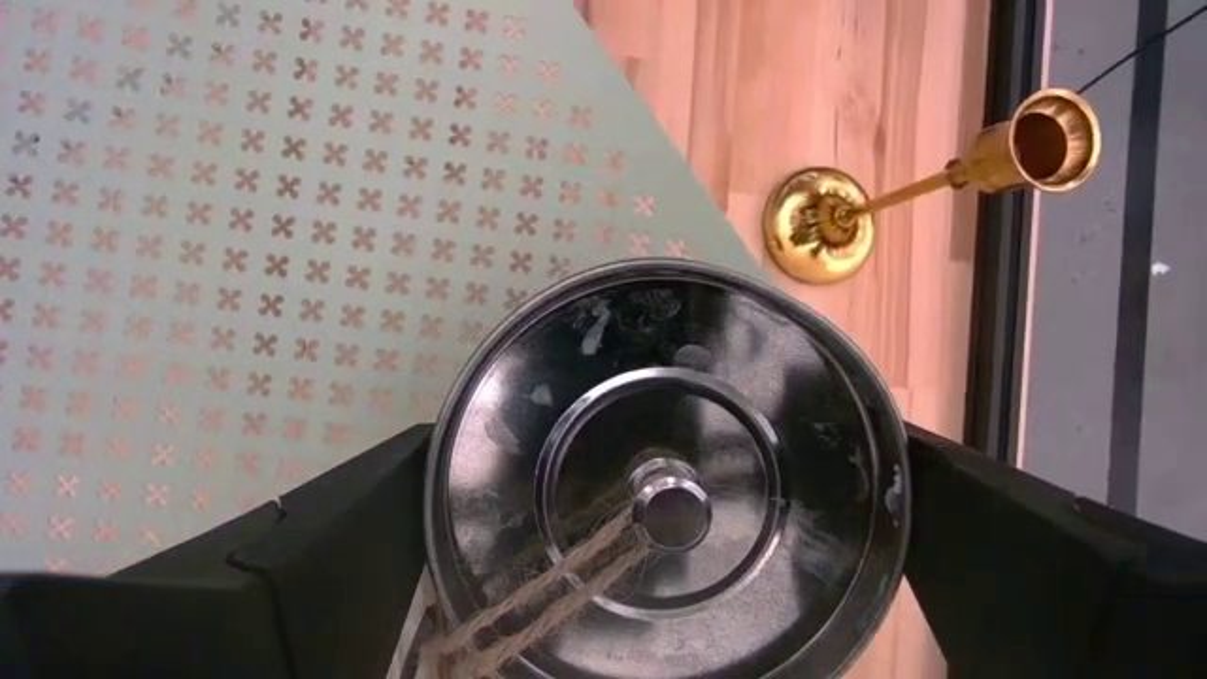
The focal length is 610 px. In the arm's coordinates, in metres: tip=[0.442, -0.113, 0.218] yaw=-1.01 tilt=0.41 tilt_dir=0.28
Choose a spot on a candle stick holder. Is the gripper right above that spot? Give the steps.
Candle stick holder: at (1032, 151)
Spot straight below the gripper: (659, 450)
Error right in the image ≈ 0.148 m
Error up in the image ≈ 0.090 m
Image right, in the arm's axes = (cos(yaw), sin(yaw)) = (cos(-1.01), sin(-1.01)) = (0.532, -0.847)
Image up, in the arm's axes = (-sin(yaw), cos(yaw)) = (0.847, 0.532)
Move = error right × image right + error up × image up = 0.148 × (0.532, -0.847) + 0.090 × (0.847, 0.532) = (0.155, -0.077) m
Target = tip + move = (0.442, -0.113) + (0.155, -0.077) = (0.597, -0.190) m
Distance to move = √(0.155² + (-0.077)²) = 0.173 m
Lined up (within 0.02 m)? 0.173 ≥ 0.02, so no
